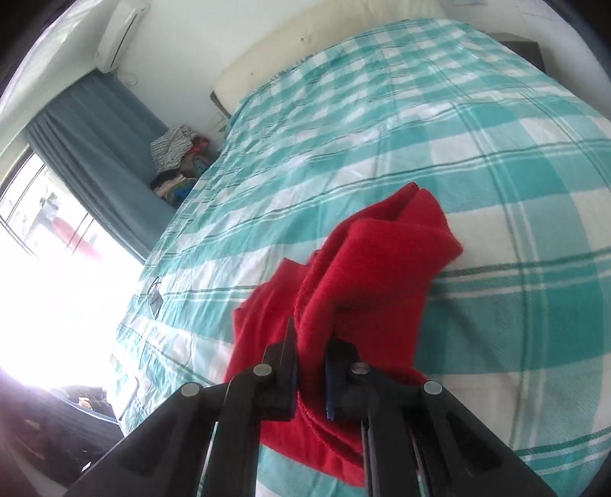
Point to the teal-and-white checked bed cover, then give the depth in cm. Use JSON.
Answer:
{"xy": [458, 133], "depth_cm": 28.8}

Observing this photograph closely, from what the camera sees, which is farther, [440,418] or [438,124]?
[438,124]

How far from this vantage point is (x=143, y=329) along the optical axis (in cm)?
64.2

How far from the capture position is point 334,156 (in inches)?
18.90

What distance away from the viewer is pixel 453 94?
350 mm

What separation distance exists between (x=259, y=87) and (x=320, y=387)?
1.625 m

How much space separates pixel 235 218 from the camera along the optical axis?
1.959ft

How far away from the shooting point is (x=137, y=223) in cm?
152.0

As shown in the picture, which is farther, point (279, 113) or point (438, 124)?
point (279, 113)

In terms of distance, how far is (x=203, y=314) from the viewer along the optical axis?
444 millimetres

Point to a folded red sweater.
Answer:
[382, 267]

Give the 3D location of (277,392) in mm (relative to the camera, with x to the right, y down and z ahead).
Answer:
(-10, 42, 69)

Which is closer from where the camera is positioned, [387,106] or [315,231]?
[315,231]

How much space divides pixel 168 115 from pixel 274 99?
146.0 centimetres

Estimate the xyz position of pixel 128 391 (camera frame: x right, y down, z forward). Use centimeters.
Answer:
(-56.5, 40.6, 49.5)

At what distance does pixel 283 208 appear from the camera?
0.468 m

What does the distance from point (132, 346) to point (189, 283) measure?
428mm

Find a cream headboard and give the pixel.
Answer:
(325, 46)

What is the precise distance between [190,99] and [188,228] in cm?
160.7

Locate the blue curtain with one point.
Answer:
(102,126)

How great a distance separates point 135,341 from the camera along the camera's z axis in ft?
2.110
